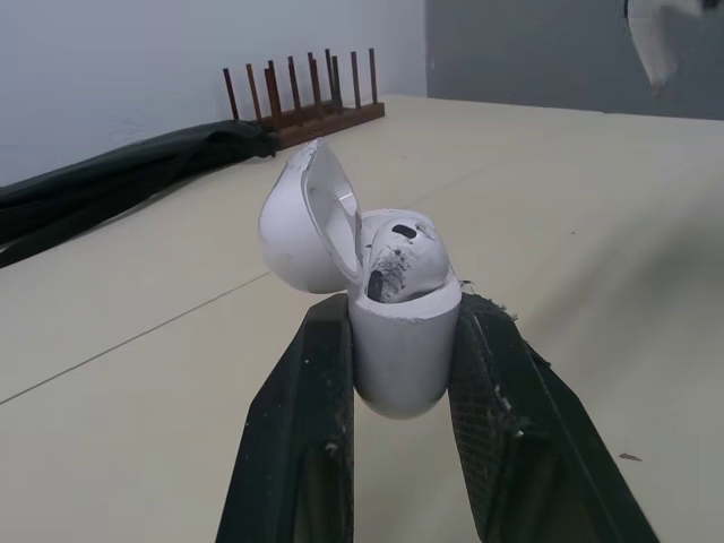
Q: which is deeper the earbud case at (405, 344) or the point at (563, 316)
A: The point at (563, 316) is more distant.
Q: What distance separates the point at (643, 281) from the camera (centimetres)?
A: Looks like 25.0 centimetres.
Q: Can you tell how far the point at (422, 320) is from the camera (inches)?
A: Its depth is about 2.9 inches.
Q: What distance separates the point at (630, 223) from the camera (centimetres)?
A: Roughly 30.9 centimetres.
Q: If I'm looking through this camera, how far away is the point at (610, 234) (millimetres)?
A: 298 millimetres from the camera.
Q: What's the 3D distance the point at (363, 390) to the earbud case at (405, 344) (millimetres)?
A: Approximately 14 millimetres.
